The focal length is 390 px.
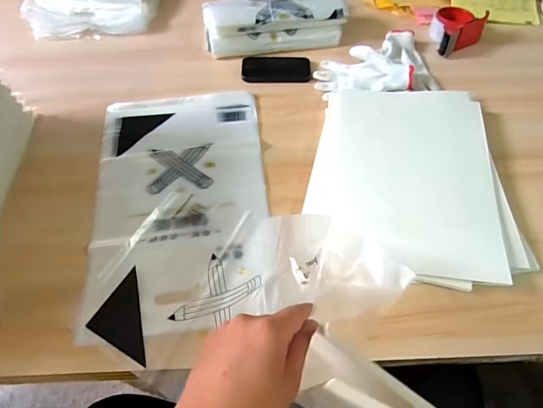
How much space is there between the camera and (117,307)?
0.555 metres

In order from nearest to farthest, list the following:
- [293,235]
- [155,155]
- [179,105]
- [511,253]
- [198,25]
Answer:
1. [293,235]
2. [511,253]
3. [155,155]
4. [179,105]
5. [198,25]

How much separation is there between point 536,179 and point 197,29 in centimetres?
77.8

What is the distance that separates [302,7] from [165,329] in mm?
694

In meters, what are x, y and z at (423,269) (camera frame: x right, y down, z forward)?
(0.229, 0.098, 0.579)

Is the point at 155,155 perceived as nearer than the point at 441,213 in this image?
No

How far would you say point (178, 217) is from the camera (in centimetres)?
63.6

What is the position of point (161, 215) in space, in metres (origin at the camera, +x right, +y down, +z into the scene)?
(-0.182, 0.018, 0.636)

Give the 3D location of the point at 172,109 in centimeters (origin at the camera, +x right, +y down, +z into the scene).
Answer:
(-20.1, -19.0, 78.1)

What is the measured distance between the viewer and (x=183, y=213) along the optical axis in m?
0.641

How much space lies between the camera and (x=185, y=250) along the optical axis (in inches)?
23.61

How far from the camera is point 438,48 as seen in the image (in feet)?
2.819

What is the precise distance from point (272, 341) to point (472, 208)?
47.3 centimetres

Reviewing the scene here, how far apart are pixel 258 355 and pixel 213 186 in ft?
1.426

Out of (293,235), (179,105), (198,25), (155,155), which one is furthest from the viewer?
(198,25)

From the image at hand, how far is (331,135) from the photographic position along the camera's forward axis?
28.06 inches

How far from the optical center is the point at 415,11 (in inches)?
36.05

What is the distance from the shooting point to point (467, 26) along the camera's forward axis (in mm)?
842

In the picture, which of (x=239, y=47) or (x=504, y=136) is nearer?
(x=504, y=136)

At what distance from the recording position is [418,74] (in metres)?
0.811

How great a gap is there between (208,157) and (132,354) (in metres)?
0.352

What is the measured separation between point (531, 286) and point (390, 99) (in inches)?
16.41

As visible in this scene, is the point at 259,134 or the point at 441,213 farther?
the point at 259,134
